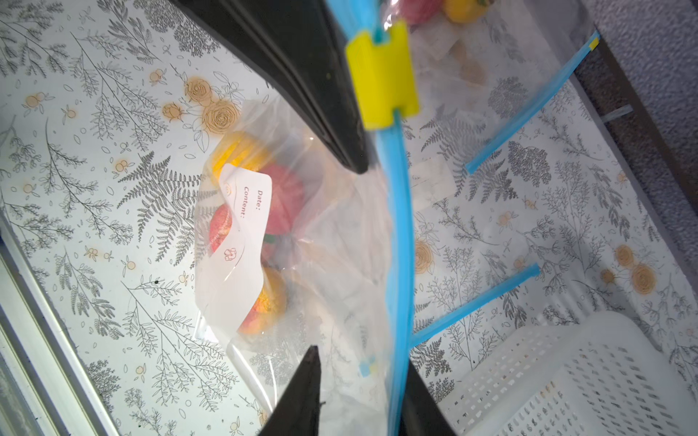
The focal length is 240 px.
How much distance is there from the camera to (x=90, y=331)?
0.857 feet

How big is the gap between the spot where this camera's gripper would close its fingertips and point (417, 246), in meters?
0.234

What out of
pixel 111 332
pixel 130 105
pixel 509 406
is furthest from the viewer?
pixel 130 105

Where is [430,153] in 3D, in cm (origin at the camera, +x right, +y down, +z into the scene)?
(10.4, -8.2, 32.6)

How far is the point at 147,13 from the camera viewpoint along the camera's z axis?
29.9 cm

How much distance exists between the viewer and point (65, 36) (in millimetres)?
285

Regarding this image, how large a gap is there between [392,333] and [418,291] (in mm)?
256

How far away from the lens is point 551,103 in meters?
0.355

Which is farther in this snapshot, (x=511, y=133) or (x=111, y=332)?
(x=511, y=133)

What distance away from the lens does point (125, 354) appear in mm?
263

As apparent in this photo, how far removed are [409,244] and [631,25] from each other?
0.497 m

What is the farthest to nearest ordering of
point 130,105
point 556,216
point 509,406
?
1. point 556,216
2. point 130,105
3. point 509,406

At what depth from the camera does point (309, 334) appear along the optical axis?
0.282 m

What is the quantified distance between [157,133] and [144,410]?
0.286 meters

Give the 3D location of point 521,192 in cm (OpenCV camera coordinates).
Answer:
(23.3, -3.5, 33.7)

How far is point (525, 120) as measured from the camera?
0.331m

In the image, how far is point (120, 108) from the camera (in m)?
0.285

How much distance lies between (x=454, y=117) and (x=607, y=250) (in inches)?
11.02

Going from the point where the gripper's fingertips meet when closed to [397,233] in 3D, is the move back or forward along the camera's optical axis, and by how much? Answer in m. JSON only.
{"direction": "back", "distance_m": 0.033}

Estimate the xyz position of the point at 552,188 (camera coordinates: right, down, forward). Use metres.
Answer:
(0.281, -0.042, 0.343)

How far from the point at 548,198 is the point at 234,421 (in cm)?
47.3

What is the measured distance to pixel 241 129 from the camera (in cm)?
29.8

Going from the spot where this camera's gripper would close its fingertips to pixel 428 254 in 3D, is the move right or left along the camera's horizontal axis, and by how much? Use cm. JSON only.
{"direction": "right", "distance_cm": 9.7}

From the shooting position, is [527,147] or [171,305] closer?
[171,305]

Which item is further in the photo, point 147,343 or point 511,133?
point 511,133

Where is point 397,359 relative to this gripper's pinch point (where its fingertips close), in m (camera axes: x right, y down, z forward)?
(0.012, -0.013, -0.026)

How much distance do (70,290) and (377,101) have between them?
1.257ft
